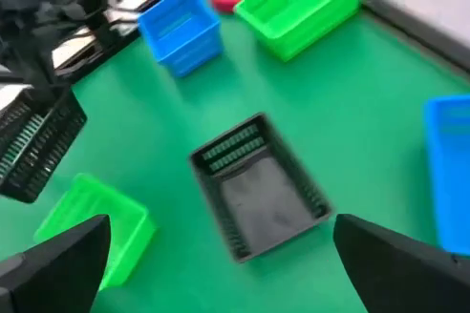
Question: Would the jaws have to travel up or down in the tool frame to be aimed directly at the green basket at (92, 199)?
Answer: In the end effector's frame, the vertical direction toward the green basket at (92, 199) is down.

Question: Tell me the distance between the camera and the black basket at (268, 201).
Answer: That's 14.8in.

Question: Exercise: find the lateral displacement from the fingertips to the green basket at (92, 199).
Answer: 6.6in to the left to line up with the green basket at (92, 199).

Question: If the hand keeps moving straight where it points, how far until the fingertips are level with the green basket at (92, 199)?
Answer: 13.5in.

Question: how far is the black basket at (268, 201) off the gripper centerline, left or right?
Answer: It's 3.2in to the right.

